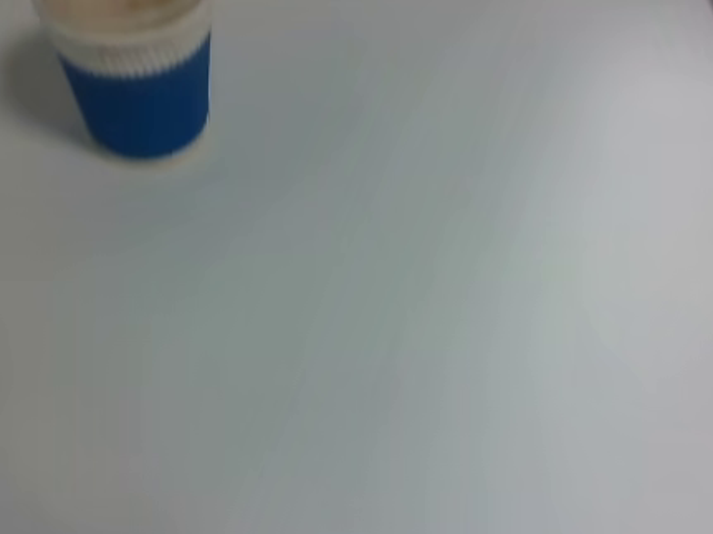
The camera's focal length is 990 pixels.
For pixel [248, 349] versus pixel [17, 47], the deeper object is pixel [17, 47].
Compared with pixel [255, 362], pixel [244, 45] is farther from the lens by 0.117 meters.
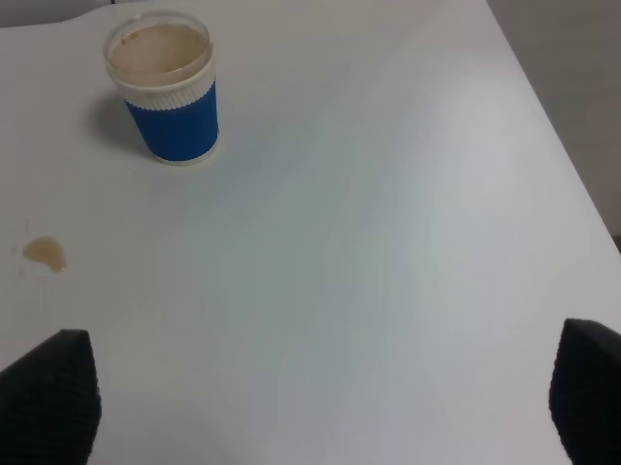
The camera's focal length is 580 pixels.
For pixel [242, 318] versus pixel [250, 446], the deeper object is pixel [242, 318].
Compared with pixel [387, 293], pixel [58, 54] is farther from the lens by 0.169 meters.
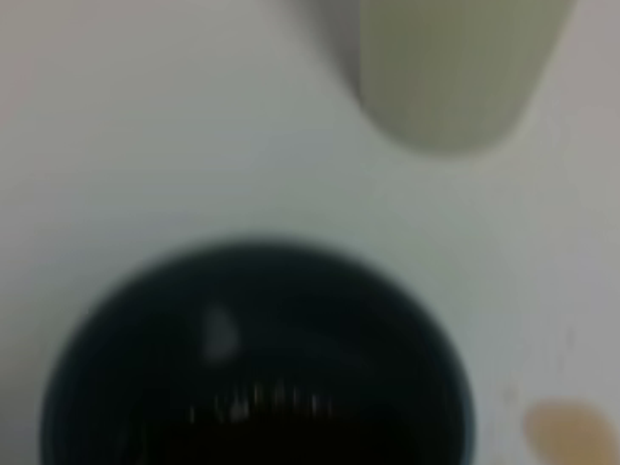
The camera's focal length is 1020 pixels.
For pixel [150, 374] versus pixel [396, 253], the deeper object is pixel [396, 253].
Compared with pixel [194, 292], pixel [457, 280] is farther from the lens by 0.076 meters.
